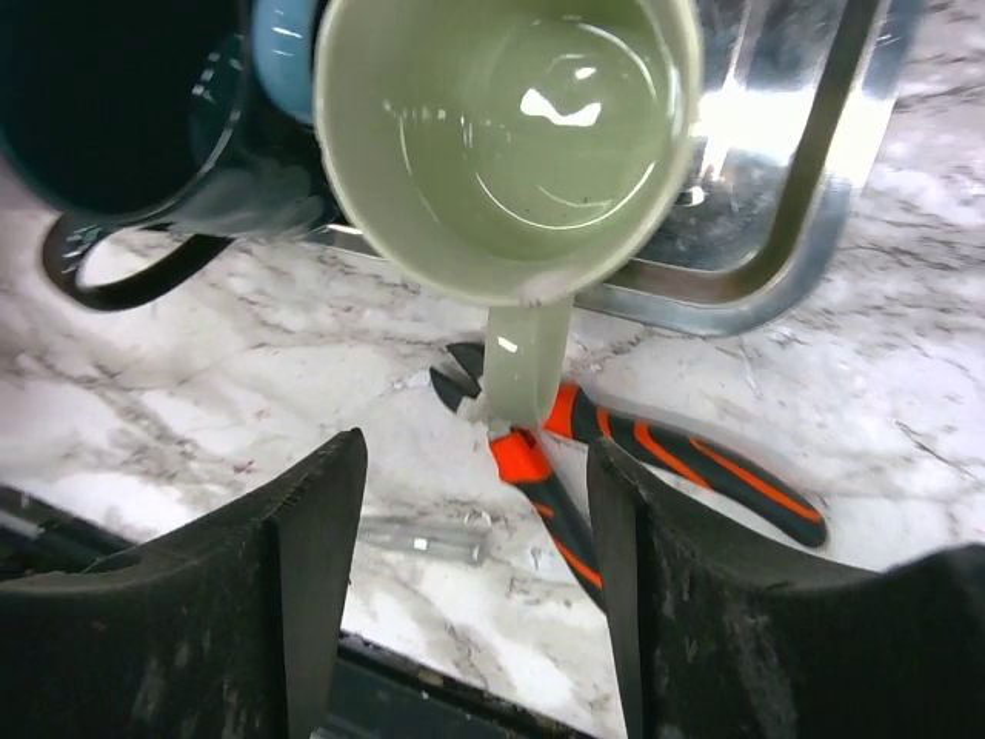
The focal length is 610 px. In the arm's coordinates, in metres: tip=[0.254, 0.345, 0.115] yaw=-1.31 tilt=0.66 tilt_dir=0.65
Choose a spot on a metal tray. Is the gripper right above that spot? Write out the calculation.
Metal tray: pixel (802, 73)
Going straight down, the gripper lands at: (497, 425)
Error right in the image ≈ 0.081 m
Error up in the image ≈ 0.096 m
Image right, in the arm's axes = (cos(yaw), sin(yaw)) = (cos(-1.31), sin(-1.31)) = (0.258, -0.966)
Image up, in the arm's axes = (-sin(yaw), cos(yaw)) = (0.966, 0.258)
Move = error right × image right + error up × image up = 0.081 × (0.258, -0.966) + 0.096 × (0.966, 0.258) = (0.114, -0.053) m
Target = tip + move = (0.254, 0.345) + (0.114, -0.053) = (0.368, 0.292) m
Length of the move = √(0.114² + (-0.053)²) = 0.126 m
Lined up (within 0.02 m)? 0.126 ≥ 0.02, so no
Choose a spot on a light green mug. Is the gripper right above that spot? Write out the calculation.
Light green mug: pixel (504, 139)
Going straight down, the gripper lands at: (497, 425)
Error right in the image ≈ -0.016 m
Error up in the image ≈ 0.082 m
Image right, in the arm's axes = (cos(yaw), sin(yaw)) = (cos(-1.31), sin(-1.31)) = (0.258, -0.966)
Image up, in the arm's axes = (-sin(yaw), cos(yaw)) = (0.966, 0.258)
Move = error right × image right + error up × image up = -0.016 × (0.258, -0.966) + 0.082 × (0.966, 0.258) = (0.075, 0.037) m
Target = tip + move = (0.254, 0.345) + (0.075, 0.037) = (0.329, 0.382) m
Length of the move = √(0.075² + 0.037²) = 0.084 m
Lined up (within 0.02 m)? 0.084 ≥ 0.02, so no
